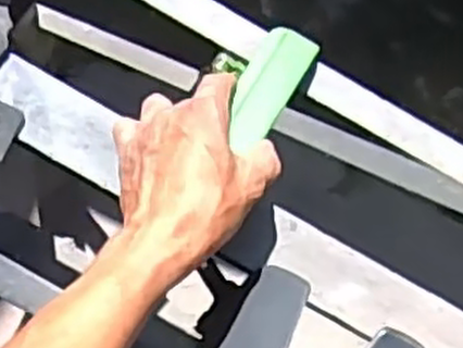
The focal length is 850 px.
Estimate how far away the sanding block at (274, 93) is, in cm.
60.0
